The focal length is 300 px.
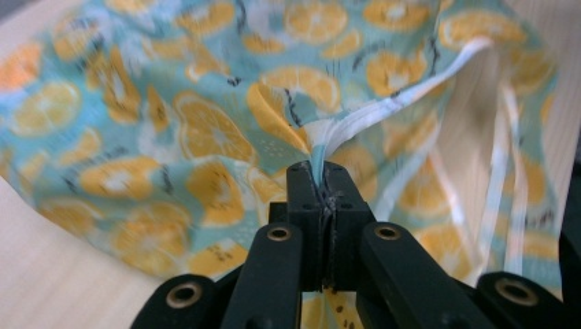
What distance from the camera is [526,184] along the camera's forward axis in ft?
0.634

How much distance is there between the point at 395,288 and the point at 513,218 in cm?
17.5

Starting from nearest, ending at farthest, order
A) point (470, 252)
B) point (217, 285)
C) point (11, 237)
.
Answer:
point (217, 285), point (470, 252), point (11, 237)

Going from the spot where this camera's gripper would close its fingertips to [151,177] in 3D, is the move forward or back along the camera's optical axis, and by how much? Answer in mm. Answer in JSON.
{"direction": "forward", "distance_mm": 82}

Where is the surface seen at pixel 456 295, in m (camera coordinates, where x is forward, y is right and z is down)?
(0.050, 0.028, 0.022)

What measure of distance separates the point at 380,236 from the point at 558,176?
0.219 meters

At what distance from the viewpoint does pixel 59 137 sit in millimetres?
205

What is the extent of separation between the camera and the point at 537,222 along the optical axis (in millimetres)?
178

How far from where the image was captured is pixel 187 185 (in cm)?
19.1

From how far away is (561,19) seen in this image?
11.81 inches

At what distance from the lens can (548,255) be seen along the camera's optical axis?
0.169 m

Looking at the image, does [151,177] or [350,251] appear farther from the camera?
[151,177]

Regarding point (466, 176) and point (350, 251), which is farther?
point (466, 176)

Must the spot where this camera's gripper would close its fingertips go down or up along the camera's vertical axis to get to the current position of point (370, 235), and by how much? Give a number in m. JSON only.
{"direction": "down", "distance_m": 0.021}

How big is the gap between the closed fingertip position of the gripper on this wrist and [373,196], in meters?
0.096

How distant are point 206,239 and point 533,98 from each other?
0.259 metres

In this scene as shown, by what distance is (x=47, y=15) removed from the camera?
378 mm

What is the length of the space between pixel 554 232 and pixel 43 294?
0.322 meters

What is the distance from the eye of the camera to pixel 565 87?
253mm

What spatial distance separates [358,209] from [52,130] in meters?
0.228

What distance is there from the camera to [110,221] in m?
0.188

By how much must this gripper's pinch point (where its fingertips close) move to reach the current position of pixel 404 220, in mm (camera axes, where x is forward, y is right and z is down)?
(79, 67, 39)

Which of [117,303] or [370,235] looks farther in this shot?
[117,303]

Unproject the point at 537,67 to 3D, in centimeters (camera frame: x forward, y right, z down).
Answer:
(23.2, 19.4, -7.6)

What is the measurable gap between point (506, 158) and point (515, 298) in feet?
0.613

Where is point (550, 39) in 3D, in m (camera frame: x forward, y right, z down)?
(0.286, 0.251, -0.122)

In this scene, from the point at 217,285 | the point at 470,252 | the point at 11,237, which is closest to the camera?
the point at 217,285
